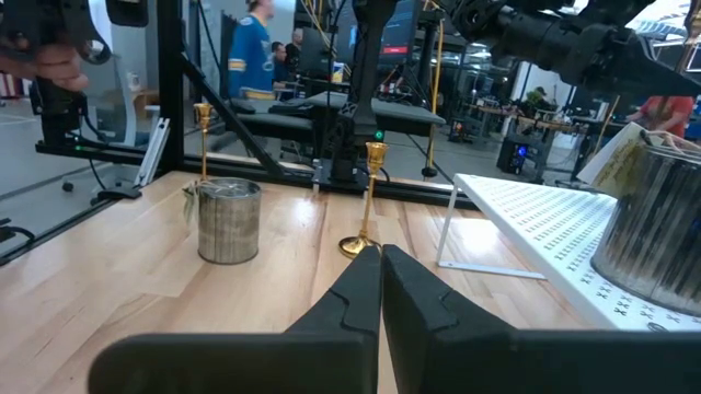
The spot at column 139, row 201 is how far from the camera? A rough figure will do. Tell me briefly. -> Close to 0.58 metres.
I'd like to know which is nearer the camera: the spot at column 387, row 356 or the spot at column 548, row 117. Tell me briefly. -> The closer one is the spot at column 387, row 356.
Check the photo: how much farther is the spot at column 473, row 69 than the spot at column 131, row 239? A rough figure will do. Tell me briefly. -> Depth difference is 3.85 metres.
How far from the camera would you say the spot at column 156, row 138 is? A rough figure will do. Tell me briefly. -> It's about 0.69 metres away.
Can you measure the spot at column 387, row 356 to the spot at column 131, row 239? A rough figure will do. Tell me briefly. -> Looks like 0.36 metres.
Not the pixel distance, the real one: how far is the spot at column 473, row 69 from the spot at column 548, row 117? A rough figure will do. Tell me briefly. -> Looks like 1.03 metres.
